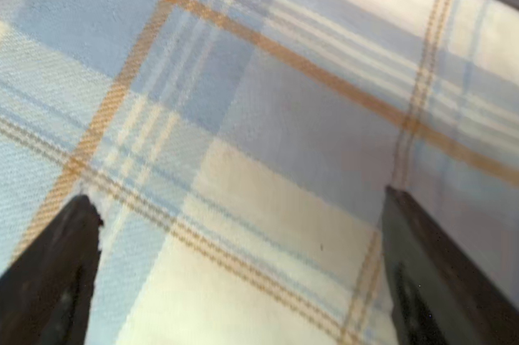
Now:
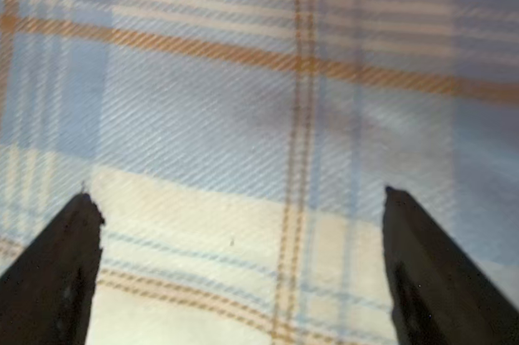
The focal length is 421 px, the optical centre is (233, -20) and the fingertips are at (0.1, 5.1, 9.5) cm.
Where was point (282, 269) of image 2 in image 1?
[360, 284]
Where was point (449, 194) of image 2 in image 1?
[510, 265]
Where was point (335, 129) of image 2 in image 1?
[425, 183]
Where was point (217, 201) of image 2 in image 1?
[319, 207]
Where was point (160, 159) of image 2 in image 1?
[277, 154]
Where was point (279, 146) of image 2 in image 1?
[380, 180]
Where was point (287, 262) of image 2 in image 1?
[366, 279]
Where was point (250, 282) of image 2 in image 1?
[327, 289]
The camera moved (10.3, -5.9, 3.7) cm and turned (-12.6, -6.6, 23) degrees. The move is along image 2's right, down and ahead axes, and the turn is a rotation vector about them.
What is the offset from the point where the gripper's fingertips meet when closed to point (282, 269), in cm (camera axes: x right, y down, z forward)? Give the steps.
Same point in image 1: (360, 284)
Lens distortion: small
Corrected for the turn = (360, 284) rotated by (12.6, 6.6, -23) degrees = (484, 99)
Disparity in x = 484 − 282 = 202 px
Pixels from centre = 484 − 233 = 251 px
Depth = (focal length × move right − pixels from centre × move ahead) / disparity = (421 × 10.3 − 251 × 3.7) / 202 = (4336.3 − 928.7) / 202 = 3407.6 / 202 = 16.9 cm
Right of the camera ≈ 2.0 cm
Down from the camera ≈ 10.9 cm
Offset = (right, down, depth) − fingertips = (2.0, 10.9, 16.9) − (0.1, 5.1, 9.5) = (1.9, 5.8, 7.4) cm
Between the fingers? no
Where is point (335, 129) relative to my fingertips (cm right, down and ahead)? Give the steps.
Same point in image 1: (425, 183)
Lens distortion: small
Corrected for the turn = (425, 183) rotated by (12.6, 6.6, -23) degrees = (521, -8)
Disparity in x = 521 − 335 = 186 px
Pixels from centre = 521 − 233 = 288 px
Depth = (focal length × move right − pixels from centre × move ahead) / disparity = (421 × 10.3 − 288 × 3.7) / 186 = (4336.3 − 1065.6) / 186 = 3270.7 / 186 = 17.6 cm
Right of the camera ≈ 4.3 cm
Down from the camera ≈ 5.8 cm
Offset = (right, down, depth) − fingertips = (4.3, 5.8, 17.6) − (0.1, 5.1, 9.5) = (4.2, 0.7, 8.1) cm
Between the fingers? no
